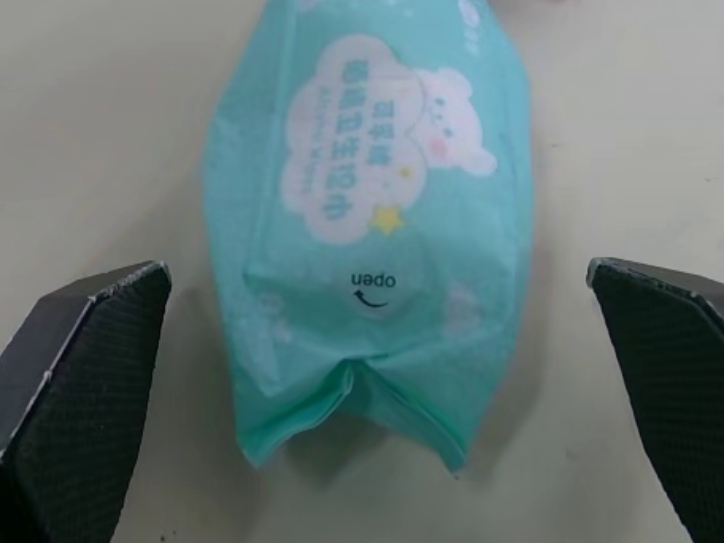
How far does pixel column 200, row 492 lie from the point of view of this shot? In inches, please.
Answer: Roughly 3.6 in.
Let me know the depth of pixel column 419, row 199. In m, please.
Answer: The camera is 0.092 m from pixel column 419, row 199.
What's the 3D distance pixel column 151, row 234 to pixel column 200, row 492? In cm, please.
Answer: Somewhere around 4.6 cm.
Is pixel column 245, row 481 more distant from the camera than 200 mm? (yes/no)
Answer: no
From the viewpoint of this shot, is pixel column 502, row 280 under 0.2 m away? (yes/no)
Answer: yes
